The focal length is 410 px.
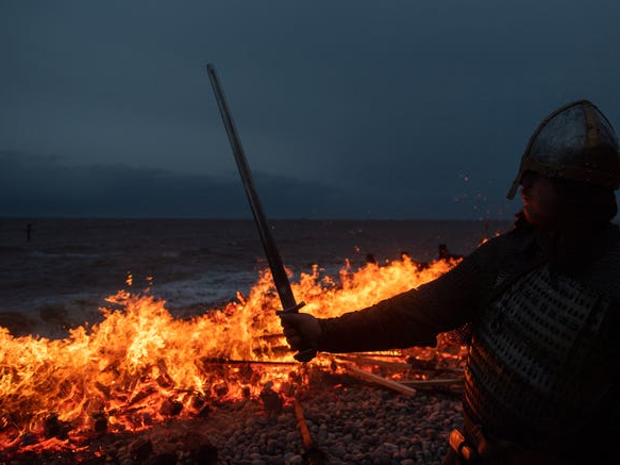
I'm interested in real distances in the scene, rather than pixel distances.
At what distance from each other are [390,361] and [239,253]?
47.9 m

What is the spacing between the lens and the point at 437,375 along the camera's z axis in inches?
324

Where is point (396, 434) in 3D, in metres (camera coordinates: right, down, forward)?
(1.24, 2.92, 5.95)

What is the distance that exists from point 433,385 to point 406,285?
22.1ft

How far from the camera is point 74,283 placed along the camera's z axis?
1183 inches

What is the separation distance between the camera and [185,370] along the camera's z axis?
24.9 ft

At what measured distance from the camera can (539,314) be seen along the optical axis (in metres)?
1.96

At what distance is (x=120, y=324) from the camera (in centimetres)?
831

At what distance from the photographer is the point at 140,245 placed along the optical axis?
215 ft

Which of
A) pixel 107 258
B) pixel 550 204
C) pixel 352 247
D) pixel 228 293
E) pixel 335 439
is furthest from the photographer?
pixel 352 247

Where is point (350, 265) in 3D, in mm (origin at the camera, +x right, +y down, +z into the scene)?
(4544, 3755, 46505)

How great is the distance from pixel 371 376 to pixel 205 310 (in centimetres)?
1536

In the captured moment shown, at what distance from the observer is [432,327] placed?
238 centimetres

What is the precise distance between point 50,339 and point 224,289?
13.1 m

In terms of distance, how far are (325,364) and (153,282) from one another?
2665cm

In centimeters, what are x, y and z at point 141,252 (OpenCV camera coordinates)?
(-2204, 267, 5325)

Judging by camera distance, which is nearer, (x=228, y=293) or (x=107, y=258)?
(x=228, y=293)

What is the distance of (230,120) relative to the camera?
288 centimetres

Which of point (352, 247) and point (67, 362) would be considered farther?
point (352, 247)

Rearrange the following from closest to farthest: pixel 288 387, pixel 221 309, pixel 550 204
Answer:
pixel 550 204
pixel 288 387
pixel 221 309

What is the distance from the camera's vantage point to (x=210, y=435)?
591 cm

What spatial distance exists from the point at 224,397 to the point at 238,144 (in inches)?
221

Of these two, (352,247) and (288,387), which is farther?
(352,247)
